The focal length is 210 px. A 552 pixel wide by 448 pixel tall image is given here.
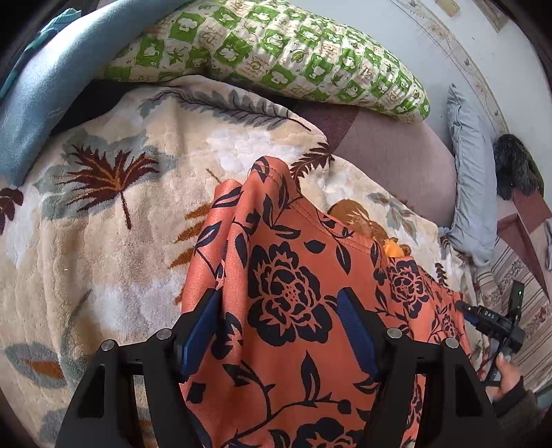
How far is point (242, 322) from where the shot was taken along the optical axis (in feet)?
0.367

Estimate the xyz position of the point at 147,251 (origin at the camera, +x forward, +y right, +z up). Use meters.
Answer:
(0.144, -0.103, -0.013)

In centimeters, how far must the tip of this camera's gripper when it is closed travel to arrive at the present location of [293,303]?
2.4

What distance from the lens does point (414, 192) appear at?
46.3 cm

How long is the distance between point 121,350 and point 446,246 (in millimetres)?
634

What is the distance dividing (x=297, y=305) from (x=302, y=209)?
3.67 inches

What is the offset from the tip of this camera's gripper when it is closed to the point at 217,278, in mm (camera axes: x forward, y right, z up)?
(6, -41, 6)

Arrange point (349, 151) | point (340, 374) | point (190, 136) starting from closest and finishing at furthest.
point (340, 374) → point (190, 136) → point (349, 151)

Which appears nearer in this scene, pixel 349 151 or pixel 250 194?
pixel 250 194

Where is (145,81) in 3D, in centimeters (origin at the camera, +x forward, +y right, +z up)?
(20.0, -19.3, 22.2)

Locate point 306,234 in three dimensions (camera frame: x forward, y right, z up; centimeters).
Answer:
(19.1, 2.5, 0.0)

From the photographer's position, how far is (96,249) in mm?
123

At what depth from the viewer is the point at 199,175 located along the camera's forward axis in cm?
21.1

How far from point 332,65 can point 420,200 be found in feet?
1.327

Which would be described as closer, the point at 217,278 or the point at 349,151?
the point at 217,278

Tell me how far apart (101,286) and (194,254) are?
8.0 cm

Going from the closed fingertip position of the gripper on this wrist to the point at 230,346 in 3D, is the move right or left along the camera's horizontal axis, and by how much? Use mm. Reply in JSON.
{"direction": "left", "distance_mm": 26}

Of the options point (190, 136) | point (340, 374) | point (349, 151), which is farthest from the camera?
point (349, 151)

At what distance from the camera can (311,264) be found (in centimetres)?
17.6

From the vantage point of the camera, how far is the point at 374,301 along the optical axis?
7.69 inches

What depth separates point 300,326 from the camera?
13.8 cm

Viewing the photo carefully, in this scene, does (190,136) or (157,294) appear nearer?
(157,294)

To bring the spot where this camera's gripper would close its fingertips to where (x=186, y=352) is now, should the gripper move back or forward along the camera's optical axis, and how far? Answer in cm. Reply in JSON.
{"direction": "back", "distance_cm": 6.4}

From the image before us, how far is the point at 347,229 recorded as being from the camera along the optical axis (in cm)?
23.1

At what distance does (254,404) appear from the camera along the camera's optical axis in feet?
0.285

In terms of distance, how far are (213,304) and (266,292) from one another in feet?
0.150

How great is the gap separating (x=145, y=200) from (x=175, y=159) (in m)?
0.065
